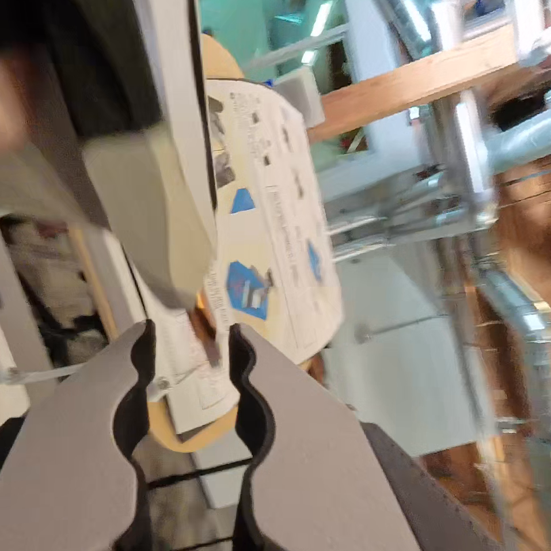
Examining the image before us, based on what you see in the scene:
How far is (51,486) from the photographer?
0.220 feet

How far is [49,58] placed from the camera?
0.072m

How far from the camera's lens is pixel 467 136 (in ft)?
10.142

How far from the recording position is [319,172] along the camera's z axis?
4143 millimetres

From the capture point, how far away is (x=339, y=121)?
9.142ft

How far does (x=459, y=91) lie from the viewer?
307.2cm

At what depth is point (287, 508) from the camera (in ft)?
0.231
